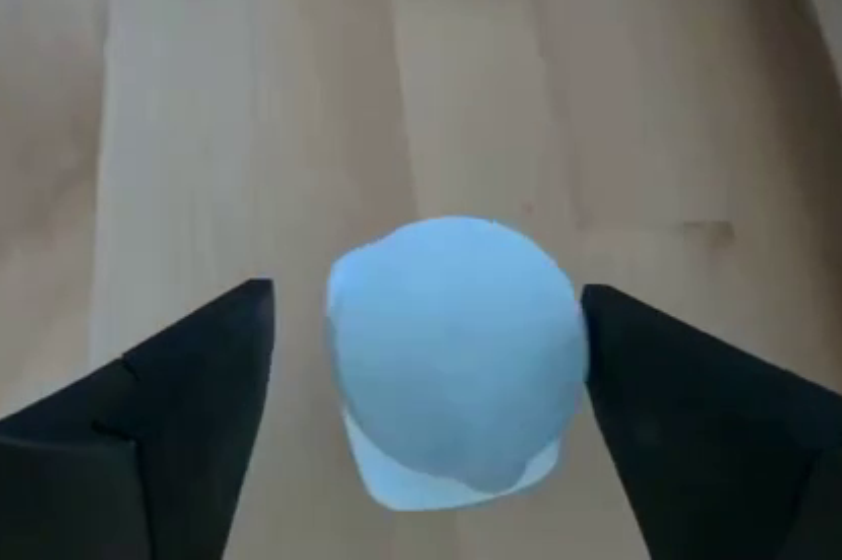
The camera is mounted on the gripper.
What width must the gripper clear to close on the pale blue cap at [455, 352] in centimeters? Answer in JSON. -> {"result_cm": 3.9}
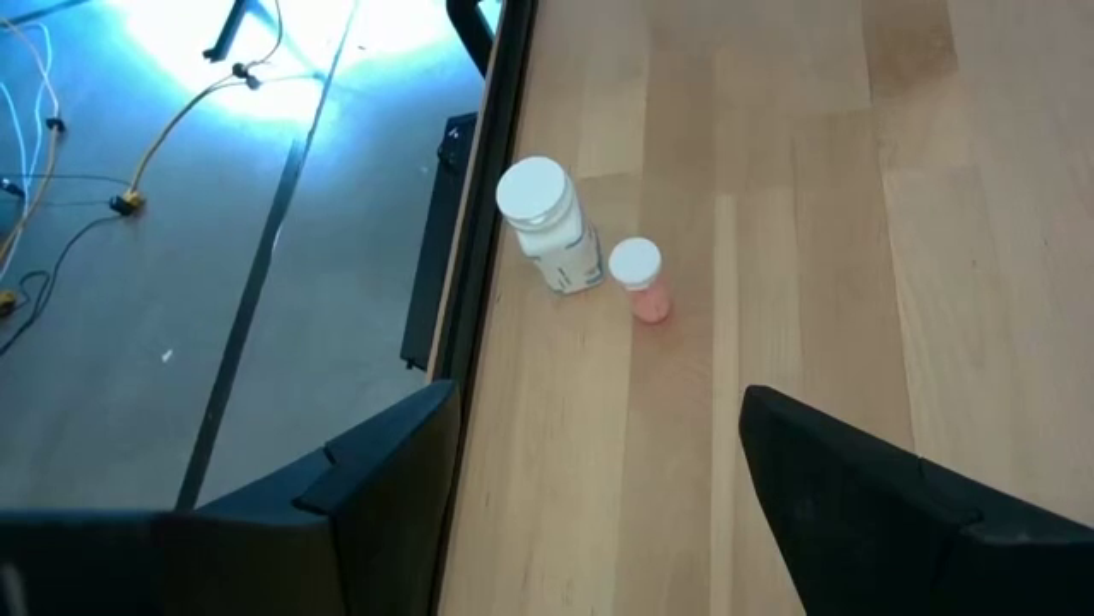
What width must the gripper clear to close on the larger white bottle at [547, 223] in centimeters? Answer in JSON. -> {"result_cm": 3.9}
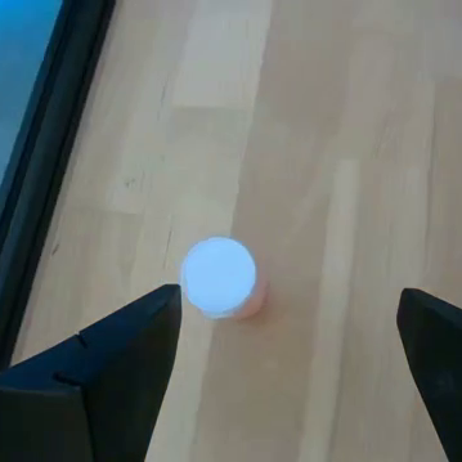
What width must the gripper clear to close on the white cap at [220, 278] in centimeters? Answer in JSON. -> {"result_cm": 2.7}
